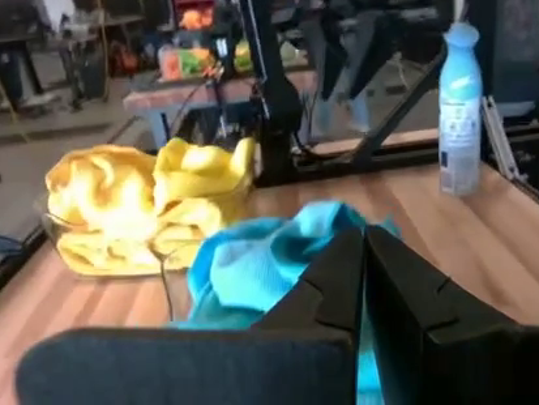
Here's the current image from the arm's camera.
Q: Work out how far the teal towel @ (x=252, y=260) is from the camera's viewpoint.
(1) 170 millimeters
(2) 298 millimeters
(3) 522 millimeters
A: 2
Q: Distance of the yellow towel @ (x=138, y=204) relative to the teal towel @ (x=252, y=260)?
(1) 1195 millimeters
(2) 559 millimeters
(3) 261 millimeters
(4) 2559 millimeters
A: 3
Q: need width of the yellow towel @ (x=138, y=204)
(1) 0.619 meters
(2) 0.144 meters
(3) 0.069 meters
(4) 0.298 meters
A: 2
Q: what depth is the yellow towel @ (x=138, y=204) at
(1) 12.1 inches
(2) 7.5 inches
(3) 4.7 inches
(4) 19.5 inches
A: 4
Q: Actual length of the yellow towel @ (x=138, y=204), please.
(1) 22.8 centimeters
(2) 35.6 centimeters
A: 1
